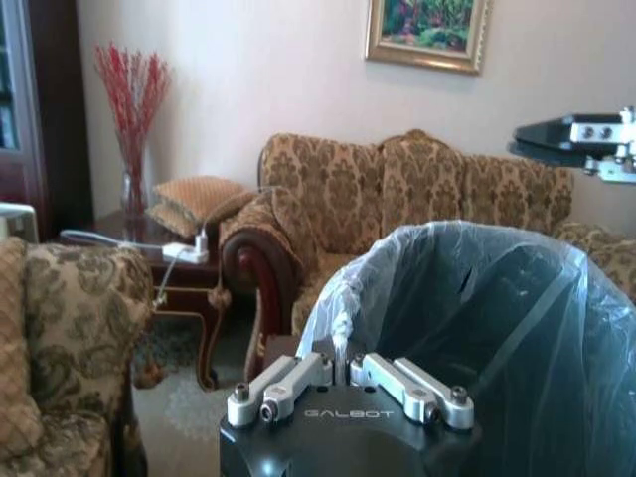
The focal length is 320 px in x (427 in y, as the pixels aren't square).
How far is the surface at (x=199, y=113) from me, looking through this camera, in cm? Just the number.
216.3
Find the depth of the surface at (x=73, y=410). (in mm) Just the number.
800
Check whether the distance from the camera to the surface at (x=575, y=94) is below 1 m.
No
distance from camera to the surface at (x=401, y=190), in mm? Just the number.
2052
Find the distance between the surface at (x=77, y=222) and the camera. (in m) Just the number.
2.007
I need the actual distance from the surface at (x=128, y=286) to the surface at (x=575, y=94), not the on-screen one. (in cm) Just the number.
297.2
